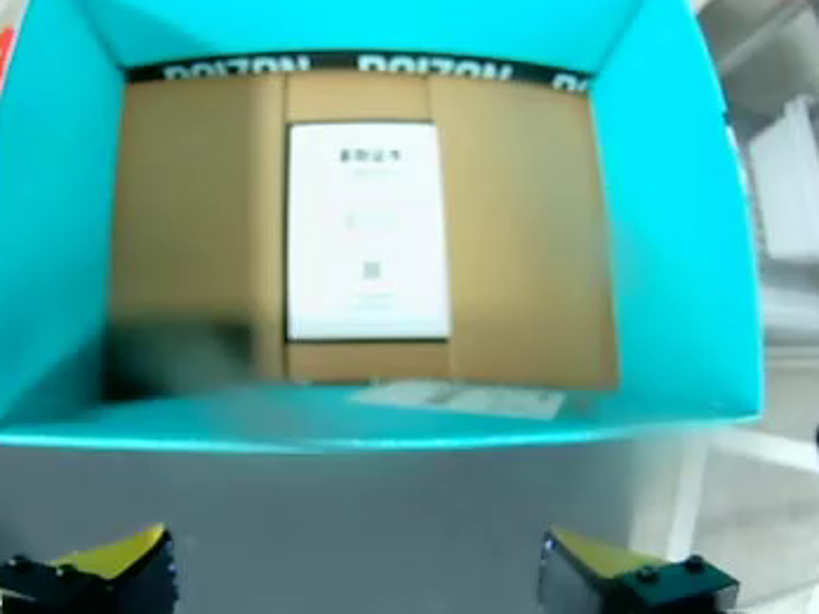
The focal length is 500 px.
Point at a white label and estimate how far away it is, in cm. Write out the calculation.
Position in the image: (368, 267)
Edge pixels: (288, 231), (443, 231)
Size in the image = 443 - 288 = 155 px
Actual size ≈ 11.1 cm
Depth = focal length · actual size / size in the image = 500 · 11.1 / 155 = 35.8 cm
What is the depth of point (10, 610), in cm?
6.4
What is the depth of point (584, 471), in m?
0.348
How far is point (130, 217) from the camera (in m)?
0.339
